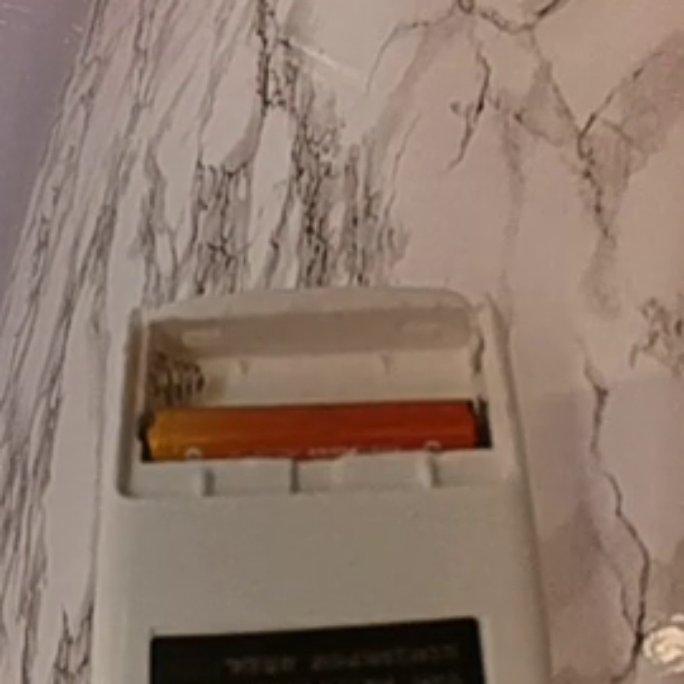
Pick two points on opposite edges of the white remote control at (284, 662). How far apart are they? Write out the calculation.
Physical span ≈ 5.2 cm
Opposite edges: (92, 669), (550, 653)
Span in the image = √((550 − 92)² + (669 − 653)²) = 458 px
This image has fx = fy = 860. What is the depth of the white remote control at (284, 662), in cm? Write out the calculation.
Depth = focal length × physical span ÷ span in the image = 860 × 5.2 ÷ 458 = 9.8 cm
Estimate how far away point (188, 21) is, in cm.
42.1
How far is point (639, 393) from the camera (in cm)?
13.9
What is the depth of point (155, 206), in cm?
37.4
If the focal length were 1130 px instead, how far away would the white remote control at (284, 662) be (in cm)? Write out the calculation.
Depth = focal length × physical span ÷ span in the image = 1130 × 5.2 ÷ 458 = 12.8 cm
